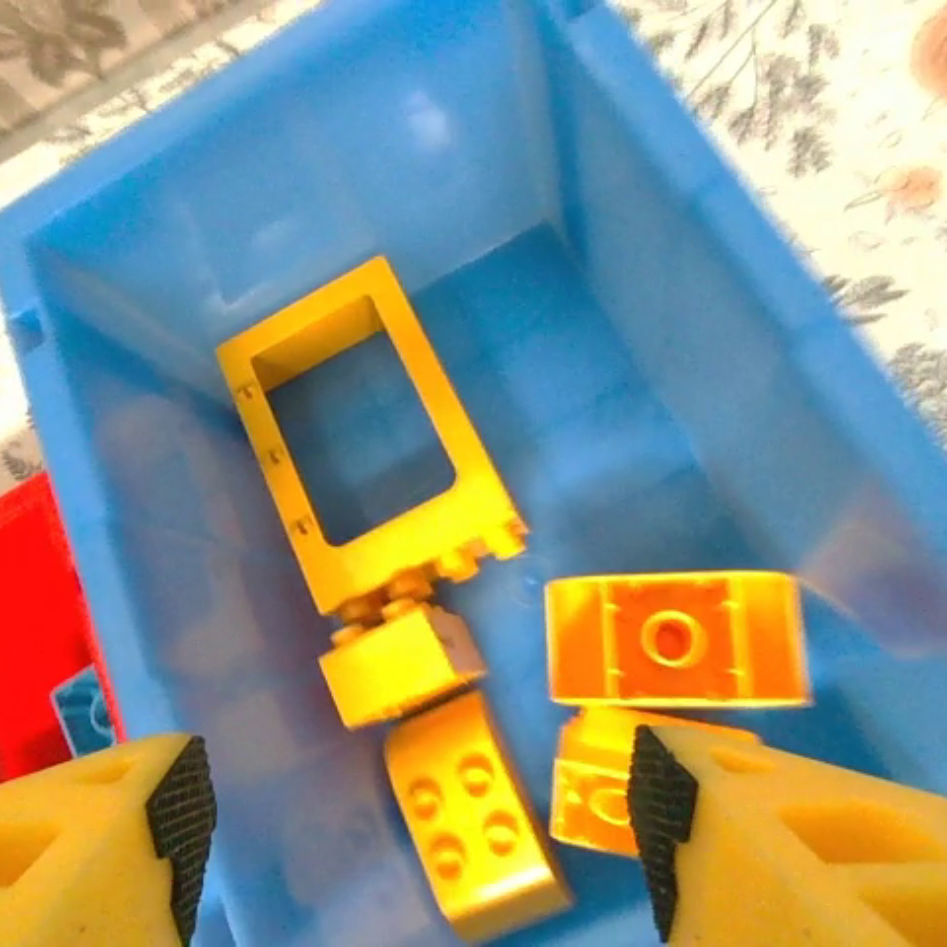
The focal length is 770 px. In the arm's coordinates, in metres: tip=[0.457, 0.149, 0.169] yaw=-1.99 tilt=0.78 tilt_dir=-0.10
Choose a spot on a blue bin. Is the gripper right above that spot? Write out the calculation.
Blue bin: pixel (703, 336)
Where the gripper would land: (551, 731)
Offset right in the image: about 0.046 m
Offset up in the image: about 0.086 m
Image right, in the arm's axes = (cos(yaw), sin(yaw)) = (cos(-1.99), sin(-1.99)) = (-0.407, -0.913)
Image up, in the arm's axes = (-sin(yaw), cos(yaw)) = (0.913, -0.407)
Move = offset right * image right + offset up * image up = 0.046 * (-0.407, -0.913) + 0.086 * (0.913, -0.407) = (0.060, -0.077) m
New position = tip + move = (0.457, 0.149) + (0.060, -0.077) = (0.517, 0.072) m
Distance to move = sqrt(0.060^2 + (-0.077)^2) = 0.098 m
Lined up (within 0.02 m)? 0.098 >= 0.02, so no
